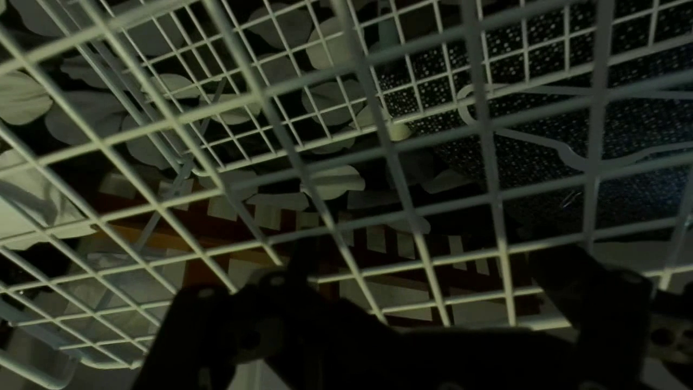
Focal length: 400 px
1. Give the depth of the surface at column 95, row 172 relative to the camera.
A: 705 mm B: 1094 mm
A
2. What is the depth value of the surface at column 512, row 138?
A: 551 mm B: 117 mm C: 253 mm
A
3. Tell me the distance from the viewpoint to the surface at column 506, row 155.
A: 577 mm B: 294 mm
A
